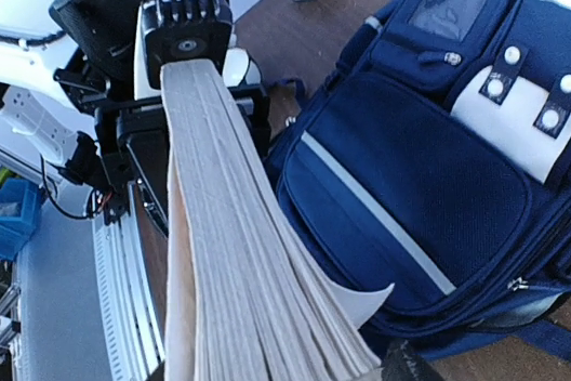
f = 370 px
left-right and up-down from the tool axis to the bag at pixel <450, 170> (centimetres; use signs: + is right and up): (13.0, -3.0)
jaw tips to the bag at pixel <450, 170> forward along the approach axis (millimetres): 189
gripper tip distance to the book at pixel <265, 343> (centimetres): 2.7
